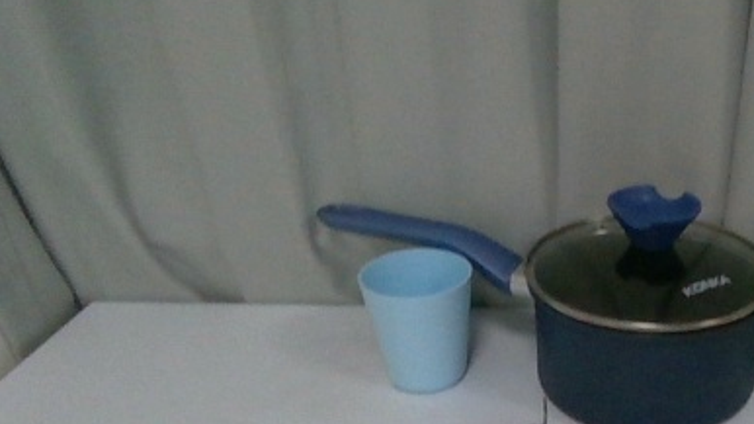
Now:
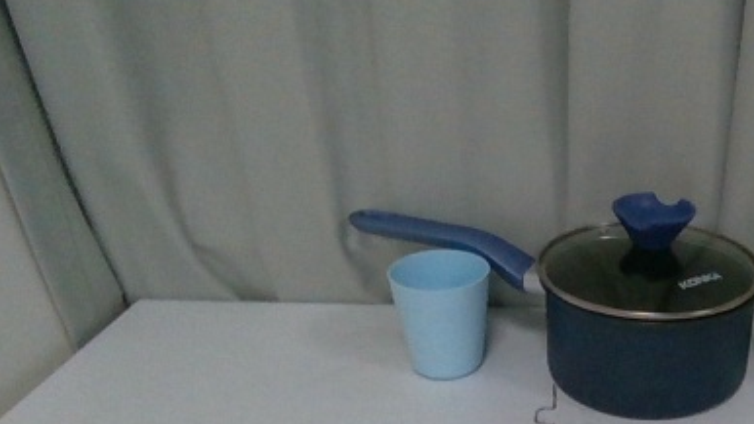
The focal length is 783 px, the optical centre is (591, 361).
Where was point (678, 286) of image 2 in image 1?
[682, 292]
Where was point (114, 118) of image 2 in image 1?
[49, 104]
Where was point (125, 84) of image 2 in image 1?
[60, 66]
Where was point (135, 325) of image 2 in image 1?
[85, 332]
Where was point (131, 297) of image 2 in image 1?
[83, 300]
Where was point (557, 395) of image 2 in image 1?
[548, 410]
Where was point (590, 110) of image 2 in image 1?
[583, 93]
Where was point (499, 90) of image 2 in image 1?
[480, 71]
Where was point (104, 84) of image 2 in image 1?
[35, 66]
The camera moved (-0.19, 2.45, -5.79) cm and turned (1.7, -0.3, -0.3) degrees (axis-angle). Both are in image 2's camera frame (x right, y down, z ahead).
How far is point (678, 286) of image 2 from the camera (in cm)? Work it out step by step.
Same point in image 1: (682, 292)
Lens distortion: small
Corrected for the turn = (682, 292) rotated by (-1.7, 0.3, 0.3) degrees = (686, 316)
Parallax in y = 316 − 286 = 30 px
Pixels from centre = 316 − 361 = -45 px
Depth = (focal length × move down − pixels from centre × move ahead) ÷ parallax = (783 × 2.45 − (-45) × (-5.79)) ÷ 30 = (1918.35 − 260.55) ÷ 30 = 1657.8 ÷ 30 = 55.3 cm
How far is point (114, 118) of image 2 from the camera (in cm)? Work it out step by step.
Same point in image 1: (49, 104)
Lens distortion: too large to triangulate
Depth ≈ 60.0 cm
